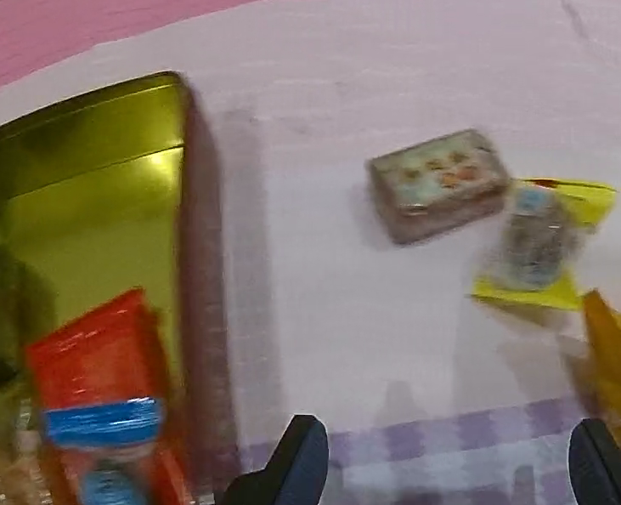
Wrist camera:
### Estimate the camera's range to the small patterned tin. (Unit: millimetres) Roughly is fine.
190 millimetres

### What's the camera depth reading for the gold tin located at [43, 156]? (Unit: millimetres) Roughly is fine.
236 millimetres

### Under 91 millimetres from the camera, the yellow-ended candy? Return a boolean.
False

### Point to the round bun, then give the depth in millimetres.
Not visible

